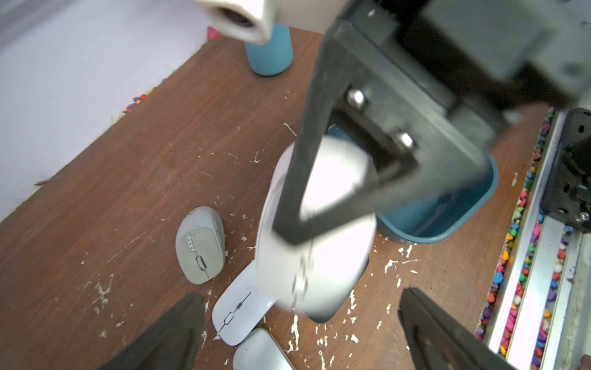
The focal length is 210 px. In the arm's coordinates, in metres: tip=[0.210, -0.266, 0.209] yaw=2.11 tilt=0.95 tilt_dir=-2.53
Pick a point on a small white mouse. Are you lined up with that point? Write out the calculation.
Small white mouse: pixel (200, 234)
Spot straight below the gripper: (300, 299)
Offset right in the image ~ -0.150 m
Offset up in the image ~ 0.072 m
Image right, in the arm's axes = (cos(yaw), sin(yaw)) = (cos(2.11), sin(2.11)) = (-0.513, 0.858)
Image up, in the arm's axes = (-sin(yaw), cos(yaw)) = (-0.858, -0.513)
Move = offset right * image right + offset up * image up = -0.150 * (-0.513, 0.858) + 0.072 * (-0.858, -0.513) = (0.015, -0.166) m
Goal = tip + move = (0.210, -0.266) + (0.015, -0.166) = (0.225, -0.432) m
Distance to move = sqrt(0.015**2 + (-0.166)**2) = 0.167 m
Lined up (within 0.02 m)? 0.167 >= 0.02, so no
